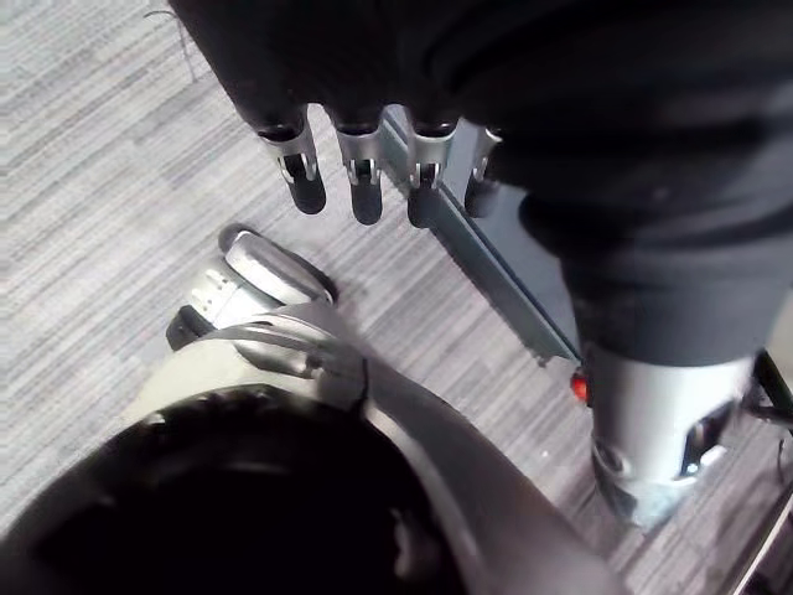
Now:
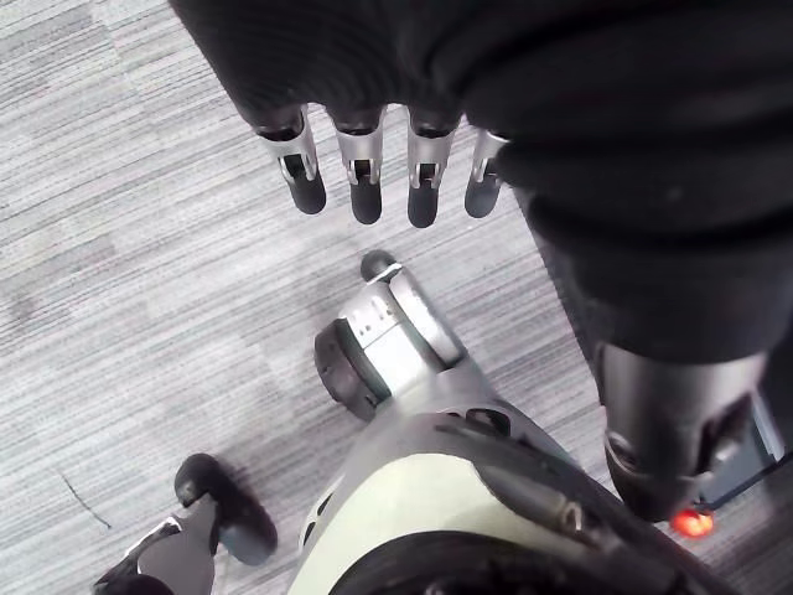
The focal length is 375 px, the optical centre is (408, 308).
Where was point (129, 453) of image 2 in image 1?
hidden
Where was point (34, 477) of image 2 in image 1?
out of view
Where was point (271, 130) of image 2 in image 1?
on the gripper
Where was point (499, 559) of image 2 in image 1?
moved
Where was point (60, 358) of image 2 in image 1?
out of view
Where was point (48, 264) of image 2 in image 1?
out of view
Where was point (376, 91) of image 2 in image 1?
on the gripper
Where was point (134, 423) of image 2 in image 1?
[27, 475]
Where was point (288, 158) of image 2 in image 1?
on the gripper
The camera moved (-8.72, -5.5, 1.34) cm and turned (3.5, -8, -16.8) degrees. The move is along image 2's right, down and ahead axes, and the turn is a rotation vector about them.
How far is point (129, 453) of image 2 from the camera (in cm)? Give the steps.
In image 1: hidden, so can't triangulate
Estimated depth ~ 52.2 cm
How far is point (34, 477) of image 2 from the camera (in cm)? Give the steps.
In image 1: out of view, so can't triangulate
Estimated depth ~ 50.9 cm
